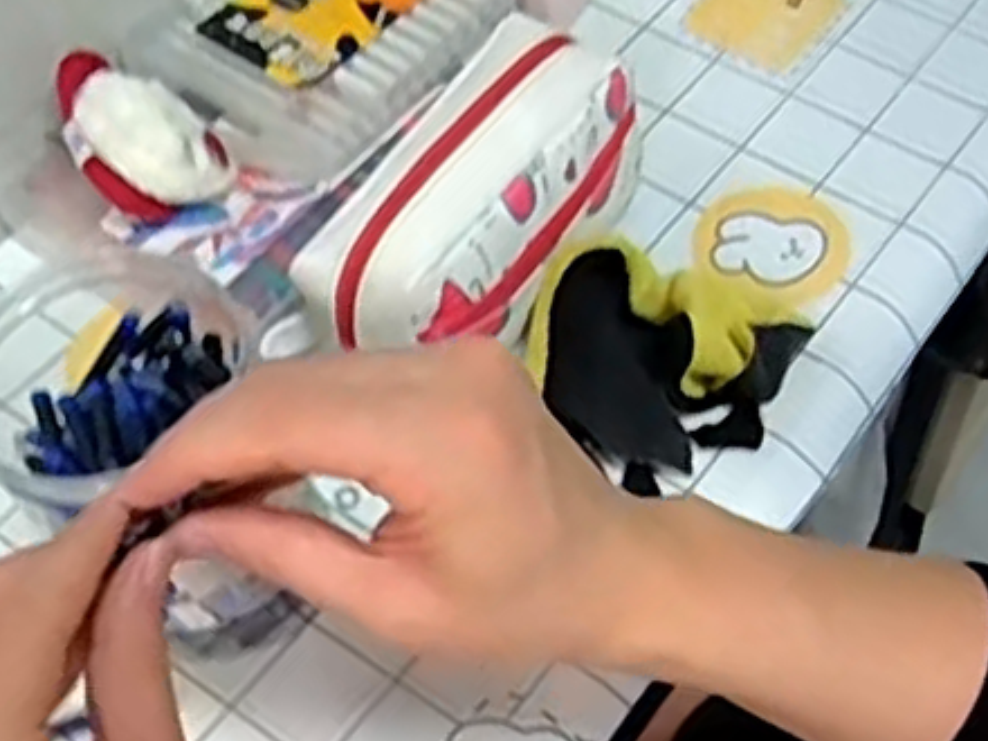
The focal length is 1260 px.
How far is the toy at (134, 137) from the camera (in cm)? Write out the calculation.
Edges: (62, 57), (214, 202)
Physical size ≈ 10.0 cm
Apparent size = √((214 - 62)² + (202 - 57)²) = 210 px
Depth = focal length × physical size / apparent size = 1260 × 10.0 / 210 = 60.0 cm
